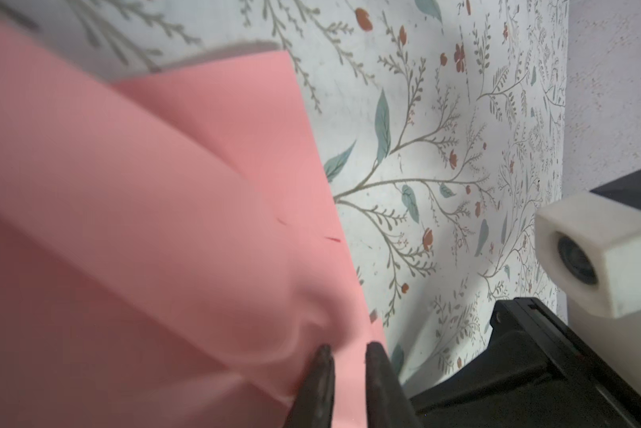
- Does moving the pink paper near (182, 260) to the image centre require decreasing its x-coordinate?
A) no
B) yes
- A)
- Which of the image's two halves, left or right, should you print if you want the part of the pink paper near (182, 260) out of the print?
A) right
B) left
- A)
